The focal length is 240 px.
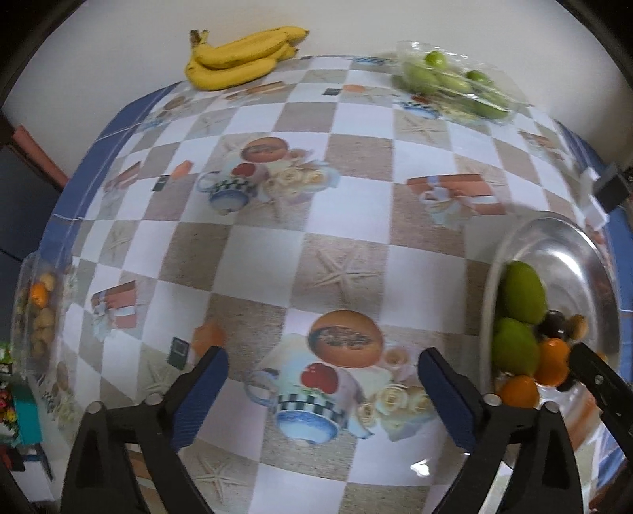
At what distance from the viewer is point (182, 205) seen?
0.217m

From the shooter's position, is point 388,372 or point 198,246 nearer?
point 388,372

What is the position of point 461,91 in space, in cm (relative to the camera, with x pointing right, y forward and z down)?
(18.1, 20.4, -24.0)

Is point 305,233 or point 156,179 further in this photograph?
point 156,179

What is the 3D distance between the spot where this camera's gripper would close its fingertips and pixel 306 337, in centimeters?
3.9

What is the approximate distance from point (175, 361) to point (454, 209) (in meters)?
0.274

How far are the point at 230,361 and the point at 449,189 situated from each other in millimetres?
237

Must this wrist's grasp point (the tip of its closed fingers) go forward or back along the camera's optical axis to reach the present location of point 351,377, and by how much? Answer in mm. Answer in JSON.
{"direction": "forward", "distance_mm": 26}

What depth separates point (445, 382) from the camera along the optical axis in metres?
0.082

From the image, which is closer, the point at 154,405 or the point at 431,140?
the point at 154,405

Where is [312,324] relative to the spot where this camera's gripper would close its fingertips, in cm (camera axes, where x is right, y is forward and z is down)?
(-0.5, 4.0, -0.2)

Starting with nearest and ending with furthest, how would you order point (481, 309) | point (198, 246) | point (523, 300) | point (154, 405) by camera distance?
1. point (154, 405)
2. point (523, 300)
3. point (481, 309)
4. point (198, 246)

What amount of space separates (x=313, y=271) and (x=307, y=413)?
104 mm

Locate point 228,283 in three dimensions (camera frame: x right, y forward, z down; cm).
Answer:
(-7.4, 18.6, 0.4)

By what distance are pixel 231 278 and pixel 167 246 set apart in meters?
0.086

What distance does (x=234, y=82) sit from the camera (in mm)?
280

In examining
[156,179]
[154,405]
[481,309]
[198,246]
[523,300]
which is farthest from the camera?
[156,179]

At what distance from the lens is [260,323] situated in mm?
174

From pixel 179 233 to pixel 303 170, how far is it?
0.135 metres

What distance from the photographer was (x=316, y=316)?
17.2 centimetres

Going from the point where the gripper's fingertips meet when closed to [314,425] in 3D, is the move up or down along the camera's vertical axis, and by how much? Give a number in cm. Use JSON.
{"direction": "down", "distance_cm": 6.8}

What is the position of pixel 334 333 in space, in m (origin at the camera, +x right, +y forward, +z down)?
(0.010, 0.167, 0.039)

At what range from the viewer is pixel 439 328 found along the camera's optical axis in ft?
0.526

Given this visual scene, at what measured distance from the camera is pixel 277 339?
0.555ft

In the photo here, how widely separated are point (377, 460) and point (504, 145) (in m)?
0.364

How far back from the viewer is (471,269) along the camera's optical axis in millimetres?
171

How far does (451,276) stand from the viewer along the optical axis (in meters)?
0.171
